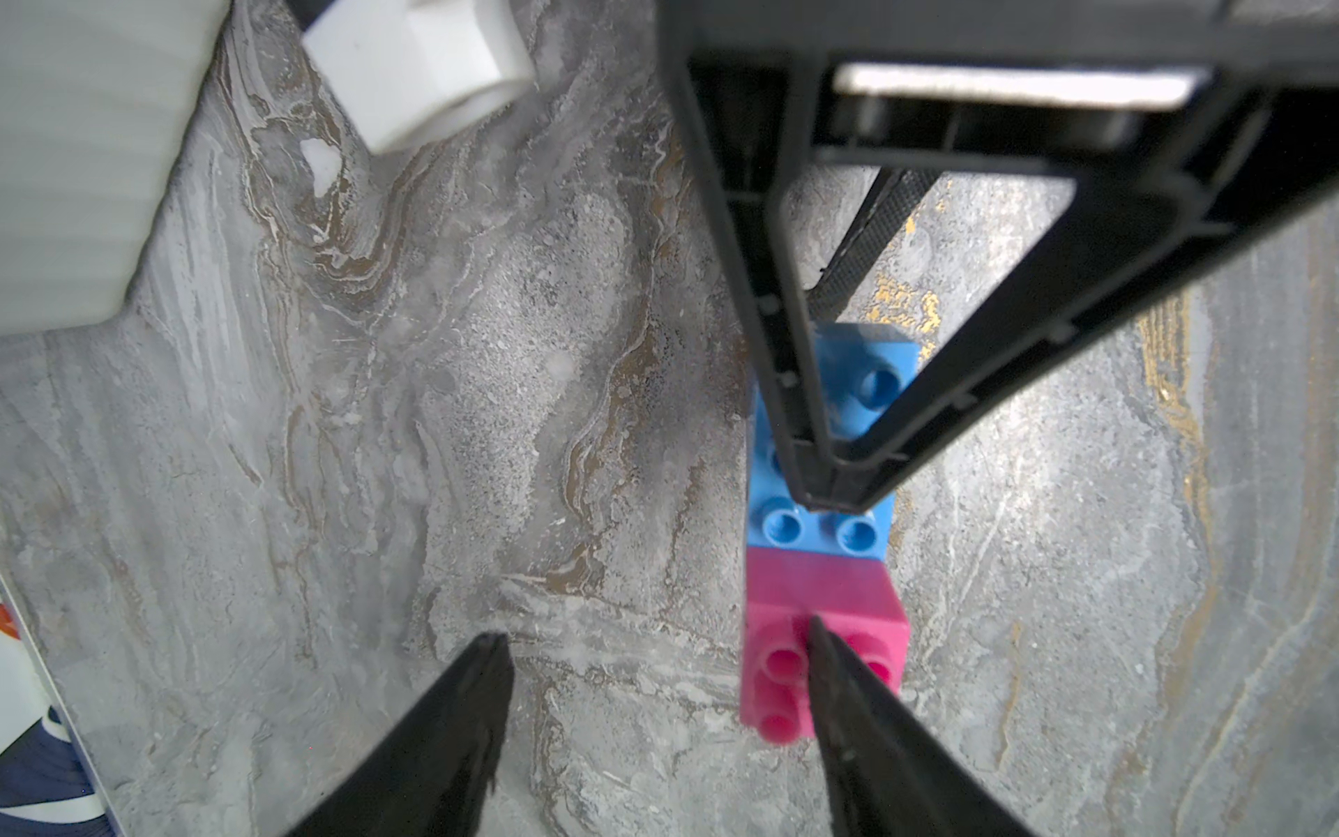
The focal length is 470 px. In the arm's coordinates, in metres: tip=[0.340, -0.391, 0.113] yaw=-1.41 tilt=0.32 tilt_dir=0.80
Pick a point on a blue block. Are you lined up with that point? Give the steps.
Blue block: at (867, 356)
Spot straight below the gripper: (708, 475)
Offset right in the picture ~ 0.040 m
Offset up in the picture ~ 0.056 m
Picture right, in the arm's axes = (cos(yaw), sin(yaw)) = (cos(-1.41), sin(-1.41)) = (0.160, -0.987)
Picture up, in the arm's axes = (-sin(yaw), cos(yaw)) = (0.987, 0.160)
Move = offset right * picture right + offset up * picture up = 0.040 * (0.160, -0.987) + 0.056 * (0.987, 0.160) = (0.062, -0.031) m
Goal = tip + move = (0.340, -0.391) + (0.062, -0.031) = (0.402, -0.422) m
Length of the move = sqrt(0.062**2 + (-0.031)**2) = 0.069 m
Lined up (within 0.02 m)? 0.069 >= 0.02, so no
